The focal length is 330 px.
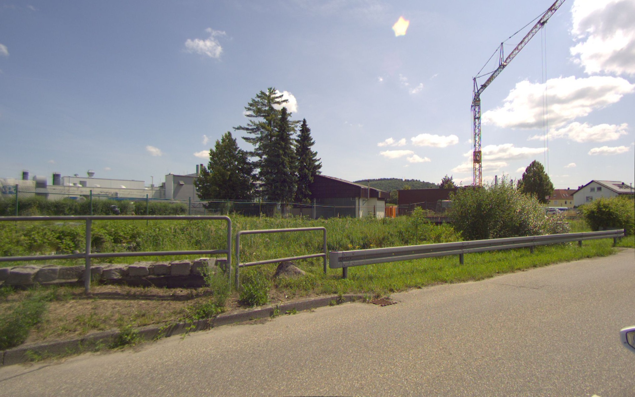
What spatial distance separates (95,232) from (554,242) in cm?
1908

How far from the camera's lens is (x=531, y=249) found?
1111cm

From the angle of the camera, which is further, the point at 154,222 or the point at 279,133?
the point at 279,133

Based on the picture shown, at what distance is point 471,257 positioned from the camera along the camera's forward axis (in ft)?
30.3

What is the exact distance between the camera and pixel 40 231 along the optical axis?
1193 cm

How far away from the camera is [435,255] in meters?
9.19

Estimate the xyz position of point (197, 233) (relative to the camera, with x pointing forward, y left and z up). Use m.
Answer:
(18.27, 6.83, -1.73)

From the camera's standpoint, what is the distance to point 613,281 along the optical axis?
6787mm

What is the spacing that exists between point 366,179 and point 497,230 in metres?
31.2

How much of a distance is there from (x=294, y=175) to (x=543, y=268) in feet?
114

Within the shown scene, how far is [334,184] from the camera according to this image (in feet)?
140

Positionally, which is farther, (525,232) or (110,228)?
(110,228)

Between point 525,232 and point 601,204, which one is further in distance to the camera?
point 601,204

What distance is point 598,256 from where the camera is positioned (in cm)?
1049

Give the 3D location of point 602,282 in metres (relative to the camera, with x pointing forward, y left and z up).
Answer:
(6.66, -5.79, -1.60)

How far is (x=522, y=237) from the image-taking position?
10.7 m

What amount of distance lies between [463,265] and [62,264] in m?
11.4

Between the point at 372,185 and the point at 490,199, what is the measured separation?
35.2 metres

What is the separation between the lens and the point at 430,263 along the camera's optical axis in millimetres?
8077

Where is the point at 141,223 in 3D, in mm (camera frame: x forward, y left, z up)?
(16493, 9040, -1116)

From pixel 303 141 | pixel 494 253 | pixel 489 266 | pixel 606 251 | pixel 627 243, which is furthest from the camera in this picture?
pixel 303 141

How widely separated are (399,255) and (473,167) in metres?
73.4

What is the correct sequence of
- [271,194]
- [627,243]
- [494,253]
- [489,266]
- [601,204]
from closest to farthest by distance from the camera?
[489,266] < [494,253] < [627,243] < [601,204] < [271,194]
